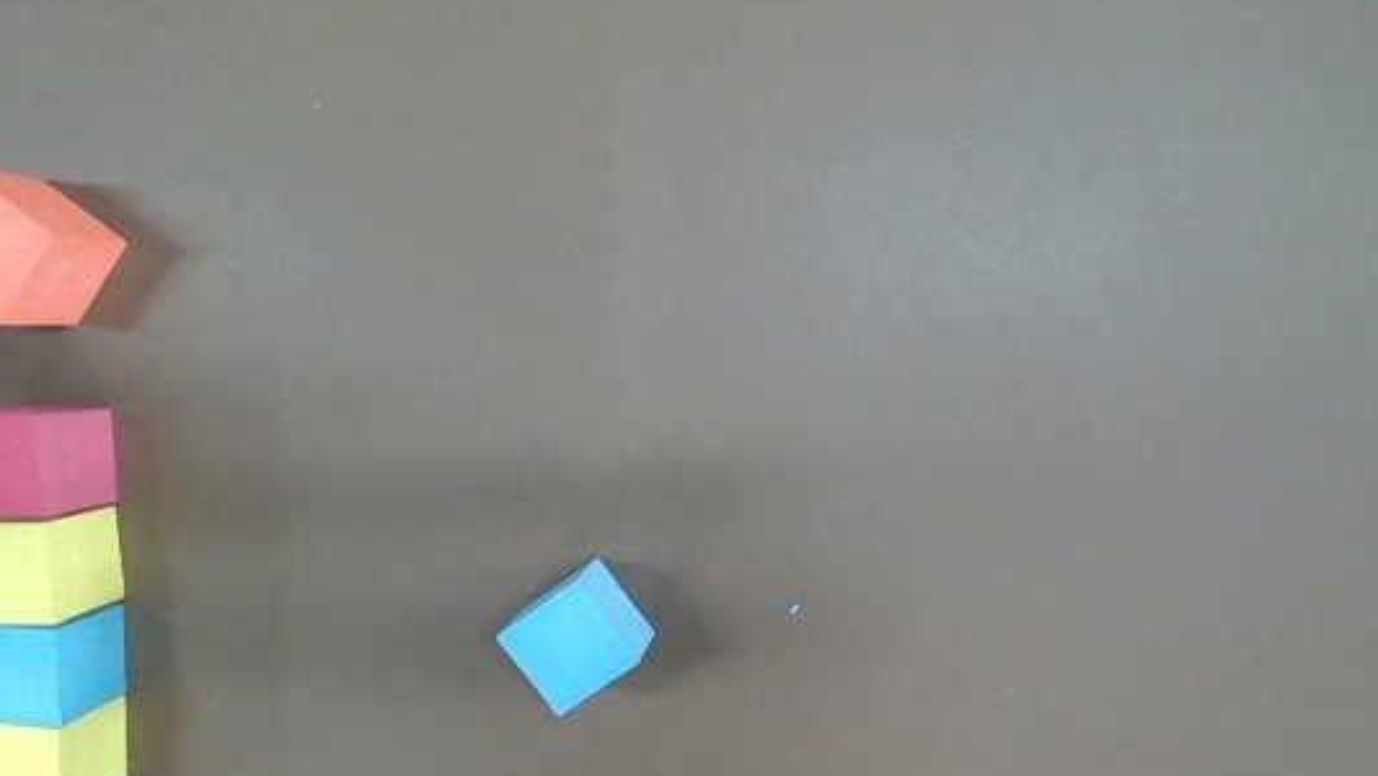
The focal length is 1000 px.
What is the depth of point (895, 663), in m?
0.636
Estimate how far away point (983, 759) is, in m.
0.646
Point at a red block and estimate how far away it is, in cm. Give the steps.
Position in the image: (45, 254)
Edge pixels: (52, 324), (53, 187)
Size in the image = √((53 - 52)² + (324 - 187)²) = 137 px
Actual size ≈ 7.8 cm
Depth = focal length · actual size / size in the image = 1000 · 7.8 / 137 = 56.9 cm
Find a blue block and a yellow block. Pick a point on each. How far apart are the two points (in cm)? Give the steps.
Blue block: pixel (580, 637), depth ≈ 57.5 cm
Yellow block: pixel (50, 572), depth ≈ 57.3 cm
Gap in the image plane ≈ 31.0 cm
Depth gap = 57.5 - 57.3 = 0.2 cm
Straight-line distance = √(gap in the image plane² + depth gap²) = √(31.0² + 0.2²) = 31.0 cm
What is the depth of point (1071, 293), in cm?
59.6
